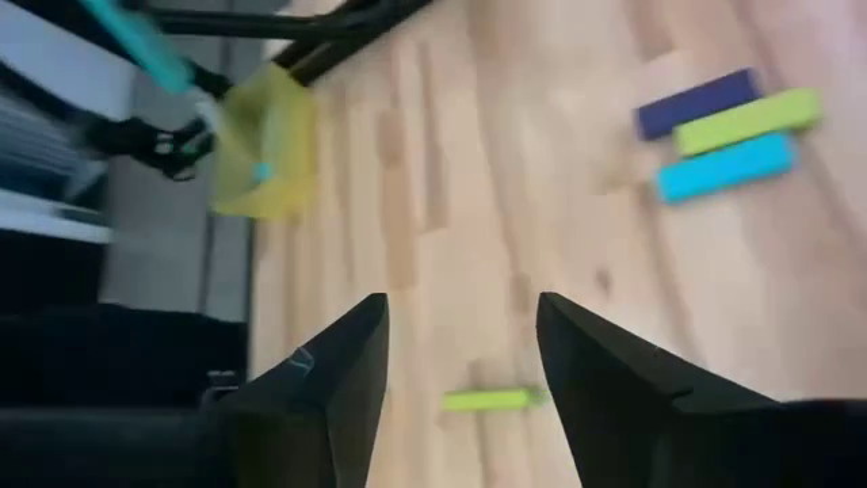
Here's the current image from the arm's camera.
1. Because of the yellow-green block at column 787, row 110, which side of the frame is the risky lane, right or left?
right
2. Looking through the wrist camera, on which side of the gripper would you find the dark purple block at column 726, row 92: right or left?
right
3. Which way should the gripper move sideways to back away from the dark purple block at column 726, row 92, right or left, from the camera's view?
left
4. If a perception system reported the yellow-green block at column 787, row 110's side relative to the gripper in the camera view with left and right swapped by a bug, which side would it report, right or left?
left
